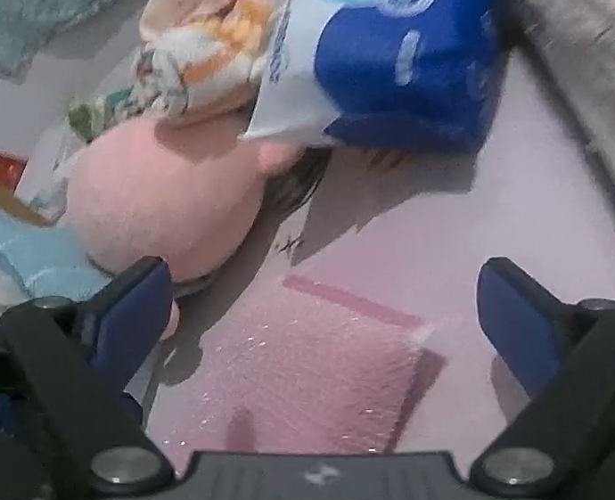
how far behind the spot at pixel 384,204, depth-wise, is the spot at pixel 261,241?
The spot at pixel 261,241 is farther by 4.8 centimeters.
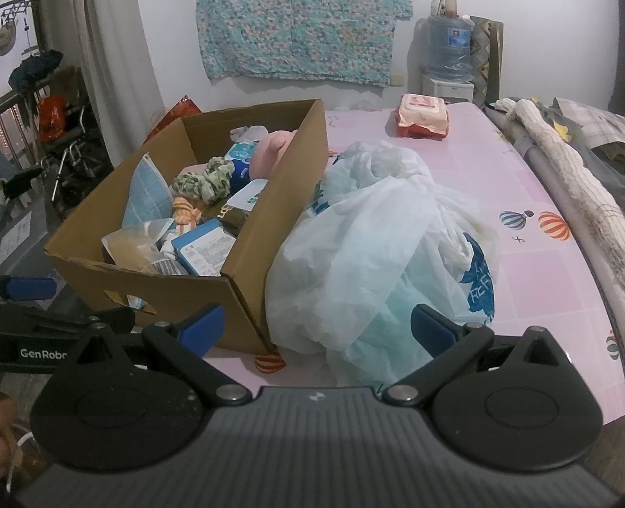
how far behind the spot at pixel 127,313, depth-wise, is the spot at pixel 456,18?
The spot at pixel 456,18 is farther by 92.7 centimeters.
